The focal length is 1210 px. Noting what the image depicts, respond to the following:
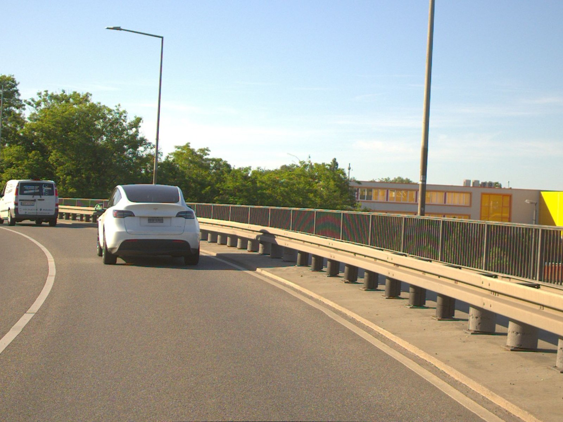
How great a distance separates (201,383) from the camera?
31.3 ft

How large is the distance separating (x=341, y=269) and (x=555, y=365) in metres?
10.1

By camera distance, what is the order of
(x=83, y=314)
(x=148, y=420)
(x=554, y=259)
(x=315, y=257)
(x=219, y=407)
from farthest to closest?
(x=315, y=257) → (x=554, y=259) → (x=83, y=314) → (x=219, y=407) → (x=148, y=420)

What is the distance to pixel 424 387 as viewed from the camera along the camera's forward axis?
952 cm

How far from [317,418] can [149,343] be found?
4184 mm

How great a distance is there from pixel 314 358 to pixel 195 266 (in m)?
12.5

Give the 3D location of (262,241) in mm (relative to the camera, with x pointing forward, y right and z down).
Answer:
(28005, -442, 699)

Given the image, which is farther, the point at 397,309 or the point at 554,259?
the point at 554,259

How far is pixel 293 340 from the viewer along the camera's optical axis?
12.5 metres

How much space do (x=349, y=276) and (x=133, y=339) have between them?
26.8 feet

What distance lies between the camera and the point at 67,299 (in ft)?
53.6

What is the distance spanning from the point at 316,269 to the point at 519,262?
3.78 meters

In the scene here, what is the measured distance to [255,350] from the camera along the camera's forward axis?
11.5 m

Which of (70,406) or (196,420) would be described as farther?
(70,406)

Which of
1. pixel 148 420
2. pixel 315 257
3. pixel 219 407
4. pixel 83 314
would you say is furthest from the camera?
pixel 315 257

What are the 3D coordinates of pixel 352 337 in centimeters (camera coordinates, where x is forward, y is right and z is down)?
(1271, 74, 132)

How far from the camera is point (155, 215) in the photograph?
2303cm

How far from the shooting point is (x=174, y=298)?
1679 cm

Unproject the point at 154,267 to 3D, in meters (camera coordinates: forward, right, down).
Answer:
(23.08, -2.44, 1.08)

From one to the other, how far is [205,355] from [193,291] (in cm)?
692

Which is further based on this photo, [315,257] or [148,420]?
[315,257]

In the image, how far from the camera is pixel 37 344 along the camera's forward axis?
38.2 ft

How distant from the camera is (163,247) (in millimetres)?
22983
